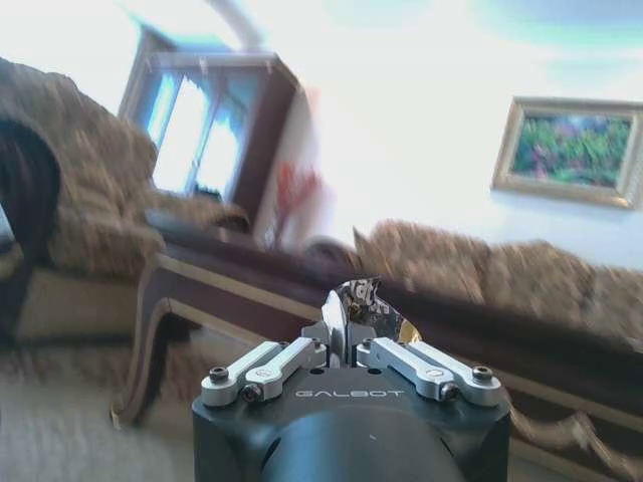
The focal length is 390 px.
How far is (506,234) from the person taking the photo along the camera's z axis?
7.924ft

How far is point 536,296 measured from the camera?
2025 millimetres

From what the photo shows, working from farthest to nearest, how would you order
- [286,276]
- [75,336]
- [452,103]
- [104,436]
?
[452,103]
[75,336]
[104,436]
[286,276]

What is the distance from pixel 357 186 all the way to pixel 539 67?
4.611 ft

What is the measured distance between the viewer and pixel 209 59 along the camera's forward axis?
10.705ft

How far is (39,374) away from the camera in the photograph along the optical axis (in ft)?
3.520

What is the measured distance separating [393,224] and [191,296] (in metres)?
1.795

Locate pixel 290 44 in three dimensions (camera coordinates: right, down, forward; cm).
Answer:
(-23.1, -176.8, 346.5)

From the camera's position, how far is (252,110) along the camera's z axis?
9.754ft

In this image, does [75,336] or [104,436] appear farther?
[75,336]

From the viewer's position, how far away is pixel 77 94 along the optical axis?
5.416 ft

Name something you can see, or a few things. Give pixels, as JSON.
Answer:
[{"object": "shiny wrapper", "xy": [358, 299]}]

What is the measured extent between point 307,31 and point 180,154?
58.47 inches

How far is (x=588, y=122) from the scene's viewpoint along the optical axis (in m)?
2.325

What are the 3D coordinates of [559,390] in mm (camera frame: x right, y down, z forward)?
(337, 204, 540)

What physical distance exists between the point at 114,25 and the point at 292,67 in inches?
63.97

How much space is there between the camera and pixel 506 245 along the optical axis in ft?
7.268

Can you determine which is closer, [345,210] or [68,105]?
[68,105]
